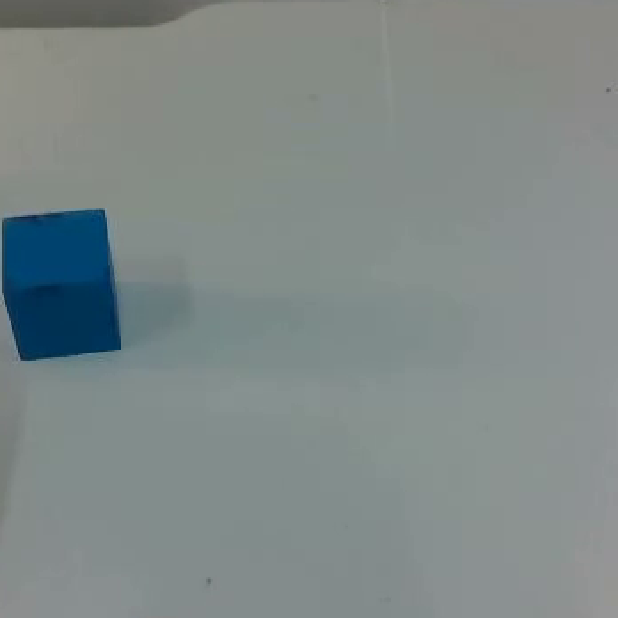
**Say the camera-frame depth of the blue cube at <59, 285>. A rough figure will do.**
approx. 49 centimetres

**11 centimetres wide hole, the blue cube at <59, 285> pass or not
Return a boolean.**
true

